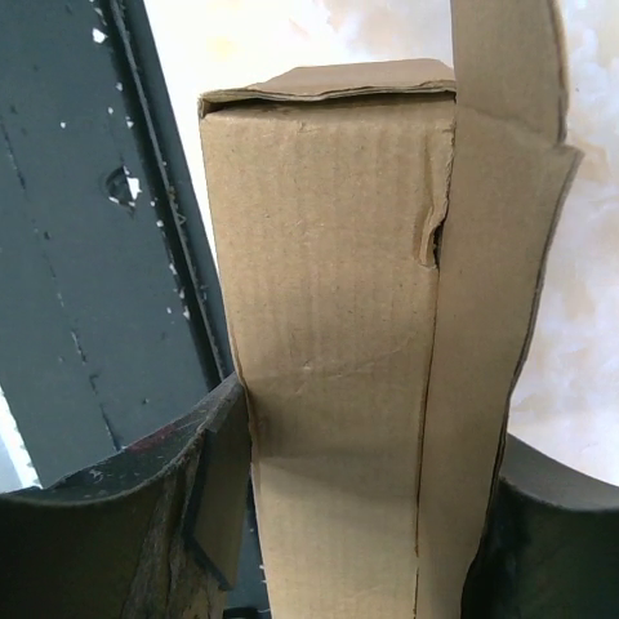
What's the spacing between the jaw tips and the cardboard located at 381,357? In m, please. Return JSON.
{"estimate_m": 0.041}
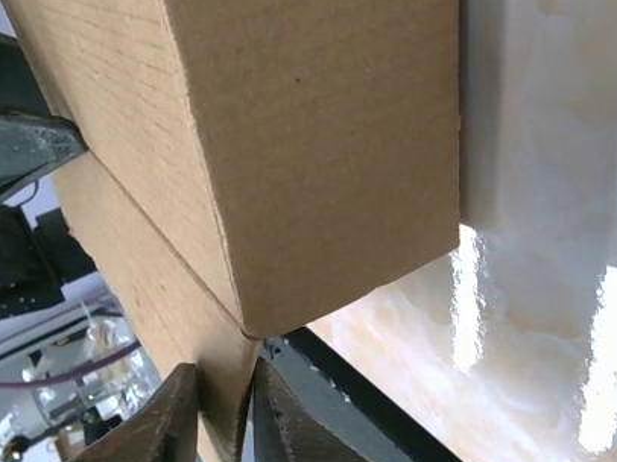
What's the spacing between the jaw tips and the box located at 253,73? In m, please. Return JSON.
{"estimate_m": 0.078}
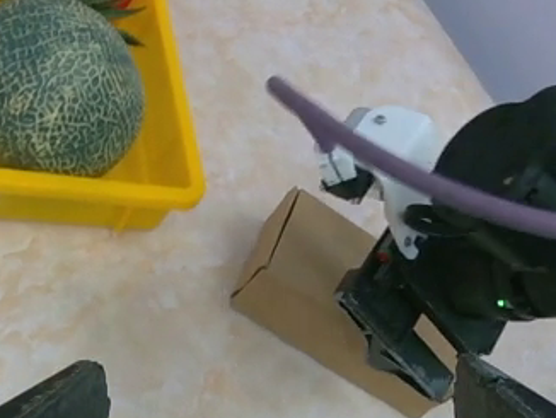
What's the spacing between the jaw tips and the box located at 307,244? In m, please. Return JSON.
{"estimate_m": 0.346}
